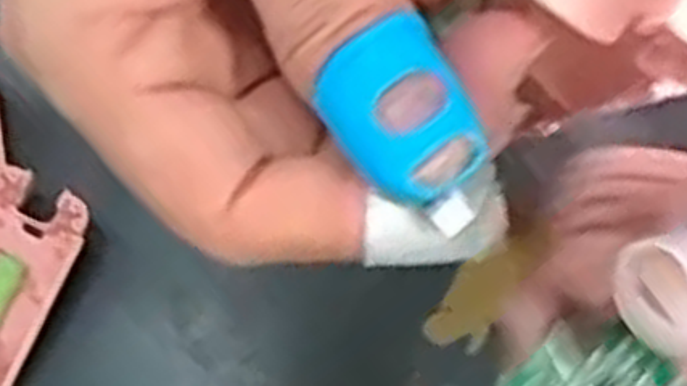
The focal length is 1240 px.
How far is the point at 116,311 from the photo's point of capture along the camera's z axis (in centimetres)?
50.0

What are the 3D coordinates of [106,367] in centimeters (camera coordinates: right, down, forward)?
(-9.6, 7.1, 49.5)

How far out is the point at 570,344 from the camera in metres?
0.19

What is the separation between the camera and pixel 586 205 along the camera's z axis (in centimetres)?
26.2

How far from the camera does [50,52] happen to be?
184mm

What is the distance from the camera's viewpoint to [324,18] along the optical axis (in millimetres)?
181

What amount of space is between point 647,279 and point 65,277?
0.35m

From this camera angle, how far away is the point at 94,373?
19.45 inches

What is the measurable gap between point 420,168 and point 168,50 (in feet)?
0.14

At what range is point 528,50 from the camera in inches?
7.59

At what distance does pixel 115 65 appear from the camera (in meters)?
0.18

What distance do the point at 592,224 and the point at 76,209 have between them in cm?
27.4

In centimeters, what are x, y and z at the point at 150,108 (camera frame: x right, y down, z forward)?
(-2.9, -1.3, 18.7)

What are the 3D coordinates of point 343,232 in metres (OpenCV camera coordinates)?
(0.000, 0.006, 0.192)

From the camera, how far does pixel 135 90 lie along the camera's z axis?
7.30 inches

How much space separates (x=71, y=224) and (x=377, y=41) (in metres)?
0.32
